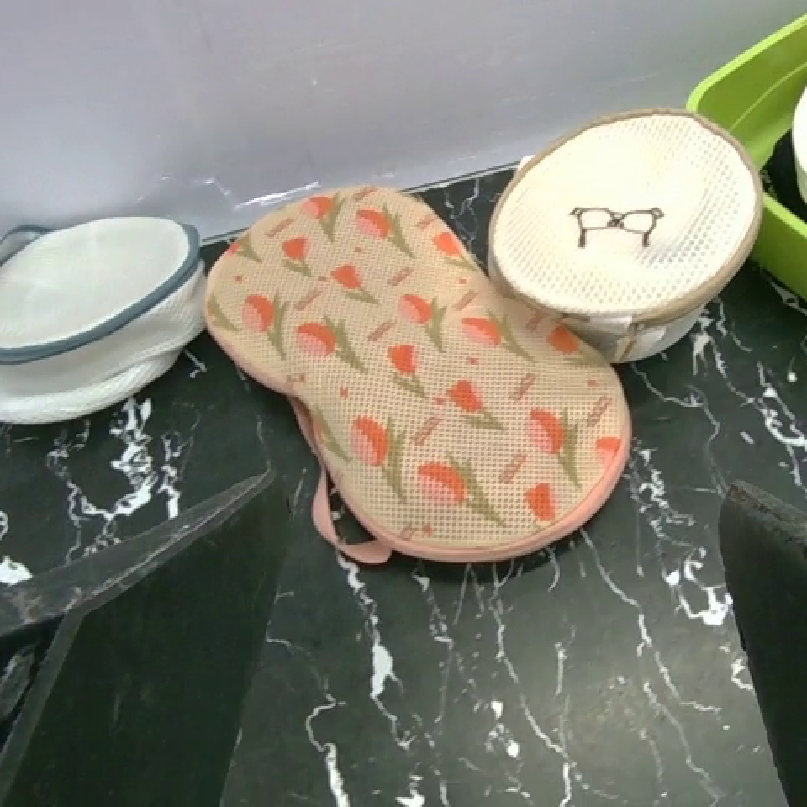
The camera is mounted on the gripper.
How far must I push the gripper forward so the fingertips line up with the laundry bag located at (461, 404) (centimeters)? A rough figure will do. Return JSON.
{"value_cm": 20}

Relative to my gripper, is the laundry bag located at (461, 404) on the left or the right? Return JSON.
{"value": "left"}

